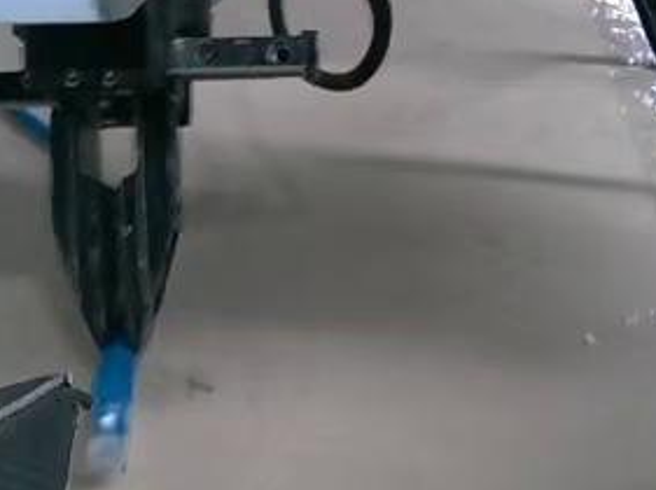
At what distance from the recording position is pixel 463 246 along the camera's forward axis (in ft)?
0.980

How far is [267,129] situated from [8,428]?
25.9cm

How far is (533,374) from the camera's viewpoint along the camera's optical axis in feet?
0.862

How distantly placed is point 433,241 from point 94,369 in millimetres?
114

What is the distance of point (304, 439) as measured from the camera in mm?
243

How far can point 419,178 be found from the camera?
32.0 centimetres

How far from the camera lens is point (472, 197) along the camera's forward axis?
31.5cm

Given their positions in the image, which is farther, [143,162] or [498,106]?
[498,106]

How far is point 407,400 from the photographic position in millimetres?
254

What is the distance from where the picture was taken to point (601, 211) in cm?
31.4

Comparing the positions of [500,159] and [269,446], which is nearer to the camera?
[269,446]

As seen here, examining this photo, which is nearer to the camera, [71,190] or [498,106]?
[71,190]

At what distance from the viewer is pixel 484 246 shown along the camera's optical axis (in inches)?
11.78

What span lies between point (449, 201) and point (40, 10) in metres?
0.152

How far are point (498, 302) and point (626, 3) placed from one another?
189 mm

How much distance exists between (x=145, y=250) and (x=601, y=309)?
138mm

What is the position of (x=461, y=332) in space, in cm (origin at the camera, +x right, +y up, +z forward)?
(3.9, -2.6, 27.3)

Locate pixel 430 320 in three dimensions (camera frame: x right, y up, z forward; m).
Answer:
(0.031, -0.023, 0.275)

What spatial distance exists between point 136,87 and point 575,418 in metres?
0.149

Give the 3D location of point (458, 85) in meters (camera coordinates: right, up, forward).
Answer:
(0.050, 0.060, 0.359)

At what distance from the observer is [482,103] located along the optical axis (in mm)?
352
